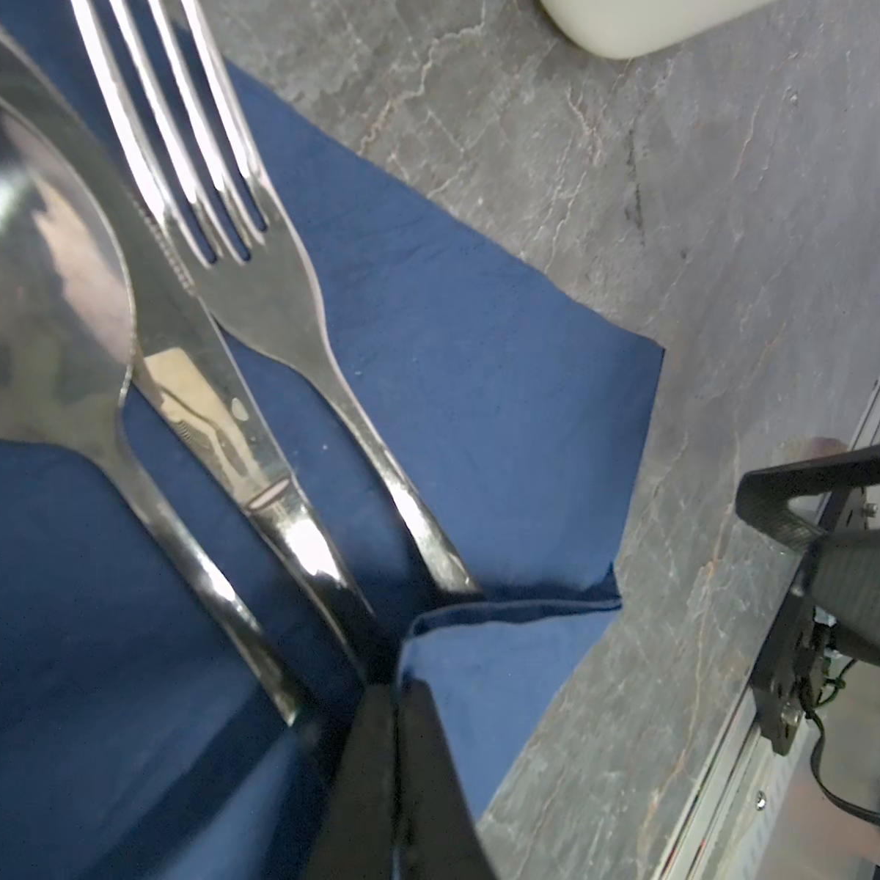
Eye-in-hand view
The correct sideways move for the gripper to line up with the fork at pixel (257, 285) is to the left.
The gripper lines up with the knife at pixel (189, 380) by moving to the left.
